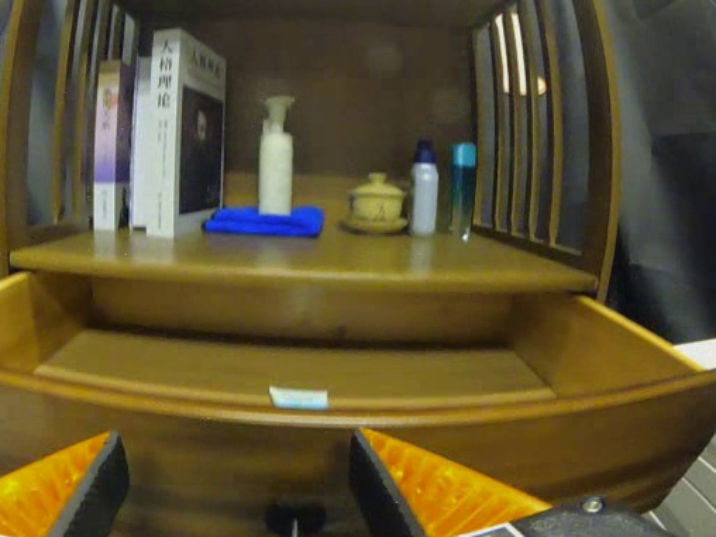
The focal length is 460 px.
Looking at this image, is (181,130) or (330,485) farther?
(181,130)

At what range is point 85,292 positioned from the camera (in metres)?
0.411

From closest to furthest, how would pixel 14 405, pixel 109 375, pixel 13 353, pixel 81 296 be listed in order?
pixel 14 405 → pixel 13 353 → pixel 109 375 → pixel 81 296

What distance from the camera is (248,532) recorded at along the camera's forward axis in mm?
163

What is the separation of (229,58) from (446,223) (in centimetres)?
41.8

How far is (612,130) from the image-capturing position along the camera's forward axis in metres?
0.346

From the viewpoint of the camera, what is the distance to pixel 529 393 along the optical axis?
39.5 centimetres

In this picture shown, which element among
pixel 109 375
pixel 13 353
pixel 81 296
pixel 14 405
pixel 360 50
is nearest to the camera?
pixel 14 405

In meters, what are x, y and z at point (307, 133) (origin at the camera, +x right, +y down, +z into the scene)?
(-0.066, -0.225, 0.643)

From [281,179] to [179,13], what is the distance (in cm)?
32.5

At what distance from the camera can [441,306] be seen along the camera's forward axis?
1.614 feet

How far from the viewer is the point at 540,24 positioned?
1.396 ft

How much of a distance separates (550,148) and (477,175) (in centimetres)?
19.4

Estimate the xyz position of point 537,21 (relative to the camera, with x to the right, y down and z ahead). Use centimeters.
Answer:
(24.3, -32.5, 45.4)

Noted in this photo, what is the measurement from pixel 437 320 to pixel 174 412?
0.385 m

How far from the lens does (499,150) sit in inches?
23.16

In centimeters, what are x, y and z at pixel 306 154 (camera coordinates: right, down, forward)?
(-7.0, -19.0, 65.1)

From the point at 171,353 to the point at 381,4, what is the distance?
0.557m

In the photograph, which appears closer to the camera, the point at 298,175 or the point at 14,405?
the point at 14,405

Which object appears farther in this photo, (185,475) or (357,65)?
(357,65)

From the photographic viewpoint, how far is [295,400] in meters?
0.343

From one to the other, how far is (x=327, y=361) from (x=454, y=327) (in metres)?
0.154

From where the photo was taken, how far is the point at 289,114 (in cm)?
63.1
